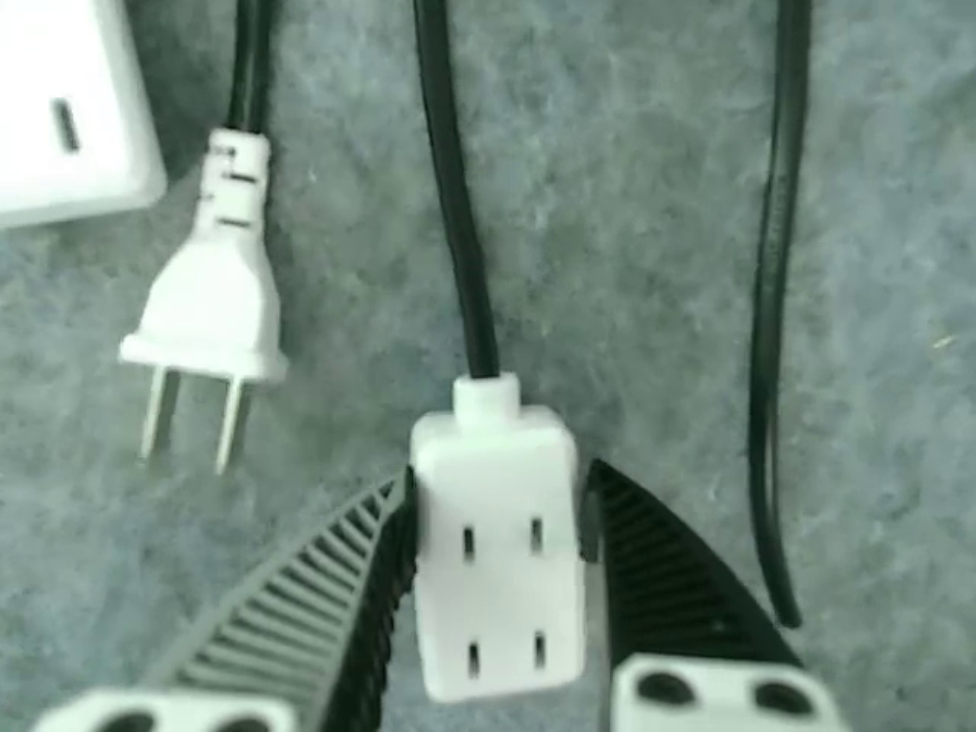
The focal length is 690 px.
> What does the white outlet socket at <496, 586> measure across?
0.027 metres
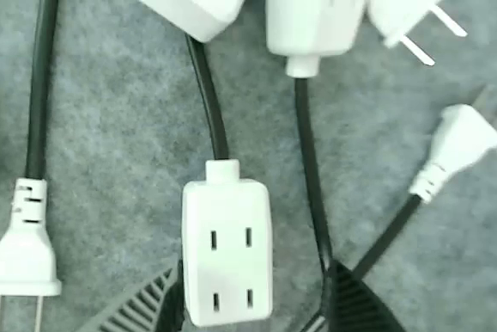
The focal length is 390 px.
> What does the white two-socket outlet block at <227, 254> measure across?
0.032 metres
